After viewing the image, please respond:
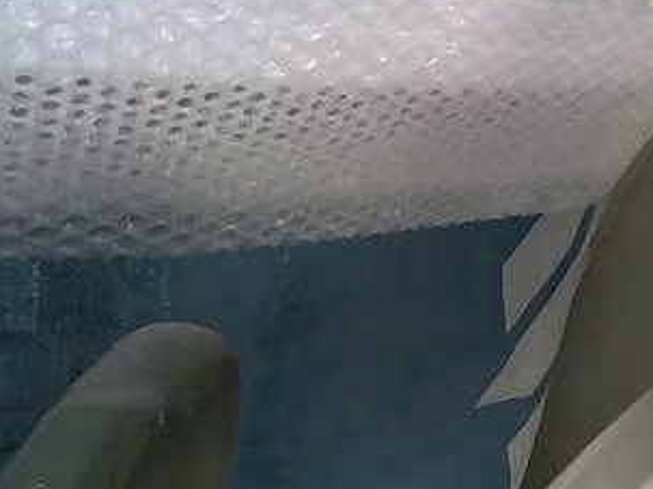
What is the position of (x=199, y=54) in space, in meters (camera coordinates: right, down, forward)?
(-0.036, -0.055, 0.266)

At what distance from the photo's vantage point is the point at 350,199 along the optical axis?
0.345m

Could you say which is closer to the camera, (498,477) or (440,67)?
(440,67)

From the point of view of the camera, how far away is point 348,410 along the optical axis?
1.371 feet

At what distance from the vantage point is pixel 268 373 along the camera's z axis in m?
0.376

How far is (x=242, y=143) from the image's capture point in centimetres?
29.6

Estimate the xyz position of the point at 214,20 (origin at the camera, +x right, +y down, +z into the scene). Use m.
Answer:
(-0.031, -0.064, 0.261)

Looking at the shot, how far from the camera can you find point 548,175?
389 mm

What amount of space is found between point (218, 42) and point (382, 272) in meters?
0.153

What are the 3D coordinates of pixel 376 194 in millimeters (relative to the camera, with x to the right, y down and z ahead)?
(20, -19, 350)

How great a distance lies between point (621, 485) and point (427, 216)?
25.7 cm

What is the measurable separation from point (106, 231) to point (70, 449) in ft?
0.776

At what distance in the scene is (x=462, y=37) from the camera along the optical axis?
0.983 feet

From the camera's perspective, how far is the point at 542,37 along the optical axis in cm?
30.8

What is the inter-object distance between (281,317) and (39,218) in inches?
4.38

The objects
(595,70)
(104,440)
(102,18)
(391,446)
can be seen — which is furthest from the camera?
(391,446)

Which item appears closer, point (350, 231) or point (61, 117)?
point (61, 117)

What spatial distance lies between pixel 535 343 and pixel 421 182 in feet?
0.553

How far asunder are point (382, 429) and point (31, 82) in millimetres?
256

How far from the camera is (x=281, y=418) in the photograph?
0.393m

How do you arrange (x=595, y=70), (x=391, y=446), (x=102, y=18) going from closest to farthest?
(x=102, y=18) → (x=595, y=70) → (x=391, y=446)

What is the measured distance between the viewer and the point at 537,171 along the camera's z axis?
38.2 centimetres

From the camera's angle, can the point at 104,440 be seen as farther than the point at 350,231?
No
